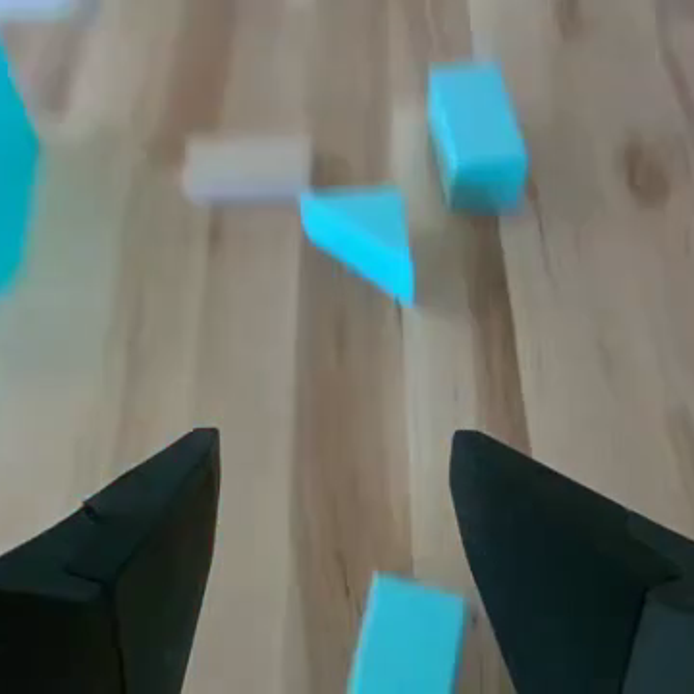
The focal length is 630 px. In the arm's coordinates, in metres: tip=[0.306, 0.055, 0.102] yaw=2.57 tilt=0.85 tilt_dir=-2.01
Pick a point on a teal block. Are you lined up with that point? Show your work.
Teal block: pixel (407, 633)
Where the gripper would land if lowered straight down: (374, 571)
Gap right in the image ≈ 0.010 m
Gap up in the image ≈ -0.020 m
Image right, in the arm's axes = (cos(yaw), sin(yaw)) = (cos(2.57), sin(2.57)) = (-0.841, 0.541)
Image up, in the arm's axes = (-sin(yaw), cos(yaw)) = (-0.541, -0.841)
Move = gap right × image right + gap up × image up = 0.010 × (-0.841, 0.541) + (-0.020) × (-0.541, -0.841) = (0.002, 0.022) m
Target = tip + move = (0.306, 0.055) + (0.002, 0.022) = (0.308, 0.077) m
Distance to move = √(0.002² + 0.022²) = 0.022 m
Lined up (within 0.02 m)? 0.022 ≥ 0.02, so no
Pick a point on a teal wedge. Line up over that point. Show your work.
Teal wedge: pixel (367, 236)
Where the gripper would land if lowered straight down: (374, 571)
Gap right in the image ≈ 0.007 m
Gap up in the image ≈ 0.121 m
Image right, in the arm's axes = (cos(yaw), sin(yaw)) = (cos(2.57), sin(2.57)) = (-0.841, 0.541)
Image up, in the arm's axes = (-sin(yaw), cos(yaw)) = (-0.541, -0.841)
Move = gap right × image right + gap up × image up = 0.007 × (-0.841, 0.541) + 0.121 × (-0.541, -0.841) = (-0.071, -0.098) m
Target = tip + move = (0.306, 0.055) + (-0.071, -0.098) = (0.235, -0.043) m
Distance to move = √((-0.071)² + (-0.098)²) = 0.121 m
Already lined up (within 0.02 m)? 0.121 ≥ 0.02, so no
